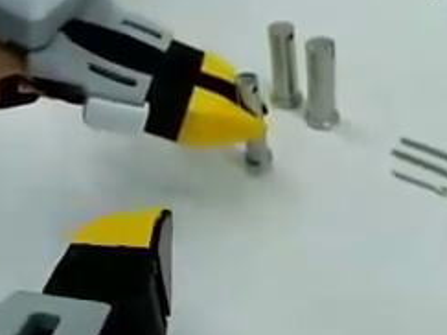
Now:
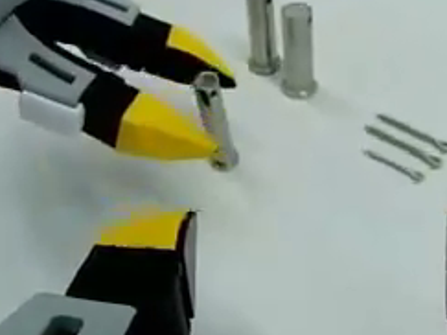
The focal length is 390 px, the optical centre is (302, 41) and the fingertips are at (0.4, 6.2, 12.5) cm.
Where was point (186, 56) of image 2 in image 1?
[220, 81]
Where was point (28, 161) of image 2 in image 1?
[54, 188]
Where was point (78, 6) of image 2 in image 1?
[114, 30]
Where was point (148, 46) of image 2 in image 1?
[186, 70]
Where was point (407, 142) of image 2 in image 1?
[430, 162]
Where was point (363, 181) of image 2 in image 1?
[390, 199]
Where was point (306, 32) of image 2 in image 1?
[329, 65]
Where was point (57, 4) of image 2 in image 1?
[95, 28]
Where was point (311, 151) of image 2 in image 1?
[340, 175]
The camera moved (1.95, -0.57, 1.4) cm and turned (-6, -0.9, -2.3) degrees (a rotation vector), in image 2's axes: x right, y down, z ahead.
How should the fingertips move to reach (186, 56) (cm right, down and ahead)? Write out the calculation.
Match in image 1: (220, 81)
Lens distortion: small
With the camera's turn undone = (220, 81) rotated by (6, 0.9, 2.3) degrees = (226, 37)
Parallax in x = 226 − 186 = 40 px
Pixels from centre = 226 − 302 = -76 px
Depth = (focal length × move right − pixels from centre × move ahead) ÷ parallax = (390 × 1.95 − (-76) × 1.4) ÷ 40 = (760.5 − (-106.4)) ÷ 40 = 866.9 ÷ 40 = 21.7 cm
Right of the camera ≈ -6.6 cm
Down from the camera ≈ 0.8 cm
From the fingertips = (right, down, depth) − fingertips = (-6.6, 0.8, 21.7) − (0.4, 6.2, 12.5) = (-7.0, -5.4, 9.2) cm
Between the fingers? no
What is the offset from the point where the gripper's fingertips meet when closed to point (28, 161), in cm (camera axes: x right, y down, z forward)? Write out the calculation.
Match in image 1: (54, 188)
Lens distortion: too large to triangulate
Estimated depth ≈ 20.7 cm
Right of the camera ≈ -18.6 cm
Down from the camera ≈ 8.1 cm
From the fingertips = (right, down, depth) − fingertips = (-18.6, 8.1, 20.7) − (0.4, 6.2, 12.5) = (-19.0, 1.9, 8.2) cm
Between the fingers? no
